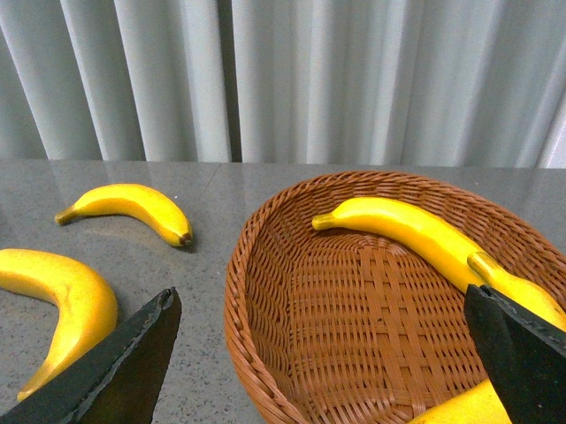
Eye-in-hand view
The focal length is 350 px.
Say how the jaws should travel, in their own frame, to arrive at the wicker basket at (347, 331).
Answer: Right: 42 mm, down: 149 mm, forward: 119 mm.
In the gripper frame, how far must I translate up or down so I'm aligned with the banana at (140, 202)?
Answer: Down: 127 mm.
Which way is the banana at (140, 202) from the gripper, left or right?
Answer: Left.
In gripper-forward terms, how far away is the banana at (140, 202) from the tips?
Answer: 297 mm.
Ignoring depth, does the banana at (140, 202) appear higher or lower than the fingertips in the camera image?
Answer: Higher.
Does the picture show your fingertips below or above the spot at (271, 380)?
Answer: Above.
